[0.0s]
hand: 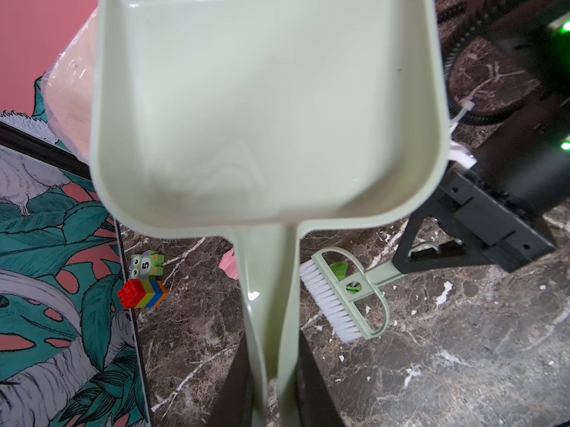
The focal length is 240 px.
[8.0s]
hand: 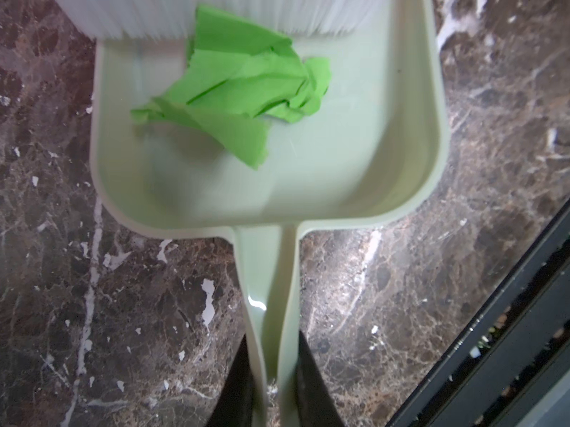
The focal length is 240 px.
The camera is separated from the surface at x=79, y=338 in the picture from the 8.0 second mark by 6.6 inches.
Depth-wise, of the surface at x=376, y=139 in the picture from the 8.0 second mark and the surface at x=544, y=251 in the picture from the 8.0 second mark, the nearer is the surface at x=376, y=139 in the picture from the 8.0 second mark.
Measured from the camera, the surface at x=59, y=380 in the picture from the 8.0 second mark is 6.9 inches away.
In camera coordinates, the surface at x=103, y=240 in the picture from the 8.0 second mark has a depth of 6.0 inches.
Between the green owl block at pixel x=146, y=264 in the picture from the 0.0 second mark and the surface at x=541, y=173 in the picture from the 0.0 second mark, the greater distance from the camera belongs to the green owl block at pixel x=146, y=264 in the picture from the 0.0 second mark.
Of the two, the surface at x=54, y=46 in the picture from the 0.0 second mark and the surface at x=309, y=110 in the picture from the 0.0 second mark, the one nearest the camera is the surface at x=309, y=110 in the picture from the 0.0 second mark.
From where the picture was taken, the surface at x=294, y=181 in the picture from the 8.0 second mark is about 4.2 inches away.
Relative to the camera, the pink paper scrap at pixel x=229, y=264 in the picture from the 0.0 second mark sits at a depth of 16.4 inches.
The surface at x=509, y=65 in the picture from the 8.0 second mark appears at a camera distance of 4.9 inches.
